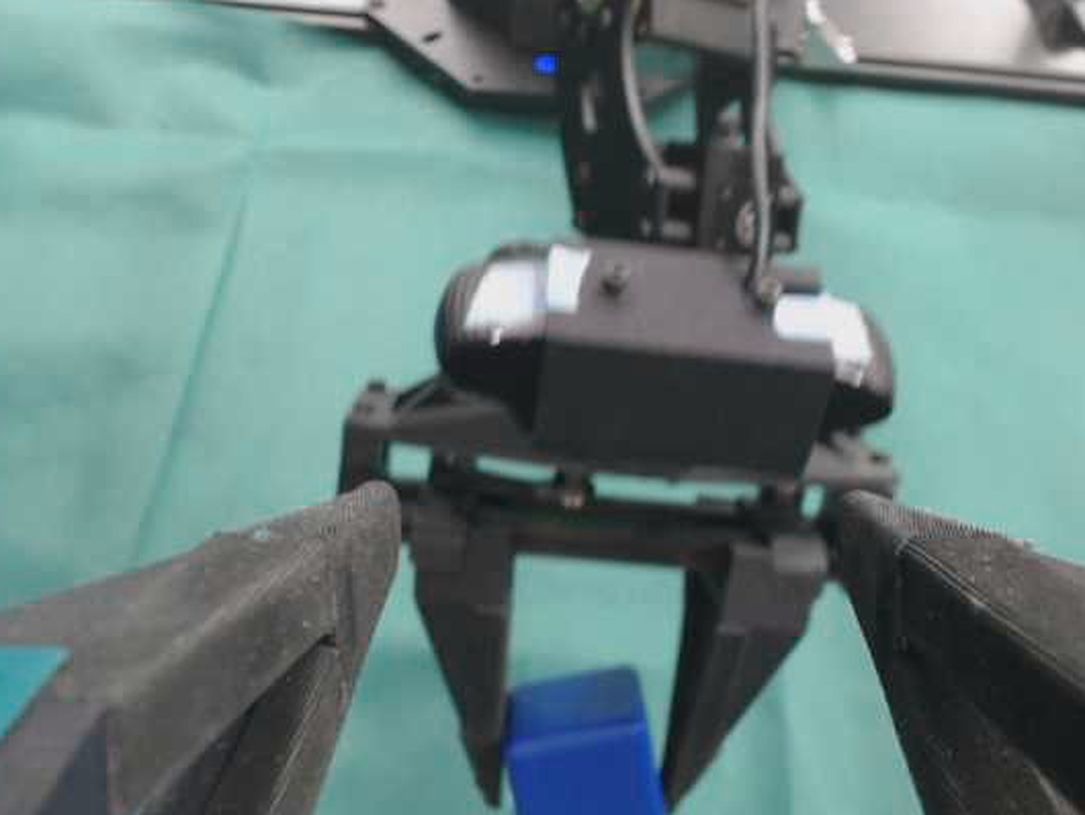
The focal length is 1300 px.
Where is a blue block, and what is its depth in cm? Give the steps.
Location: (582, 775)
Endpoints: (511, 777), (651, 749)
Size in the image = sqrt((651 - 511)**2 + (777 - 749)**2) = 143 px
Real size ~ 3.2 cm
Depth = focal length * real size / size in the image = 1300 * 3.2 / 143 = 29.1 cm
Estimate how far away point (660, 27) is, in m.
0.285
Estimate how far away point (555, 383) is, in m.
0.236
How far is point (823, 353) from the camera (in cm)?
23.5
